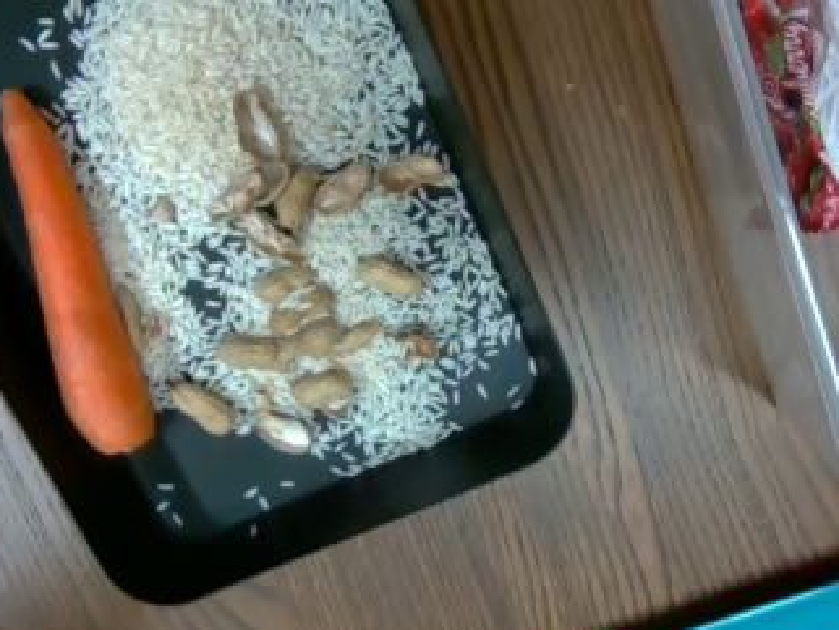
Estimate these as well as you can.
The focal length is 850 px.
Which way the red wrapper at [772, 37] moves to reach the carrot at [100, 372], left or right in the image: left.
Carrying the rice at [239, 6] to the carrot at [100, 372] means a horizontal move to the left in the frame.
The carrot at [100, 372] is the target; the vertical direction the rice at [239, 6] needs to travel in the image is down.
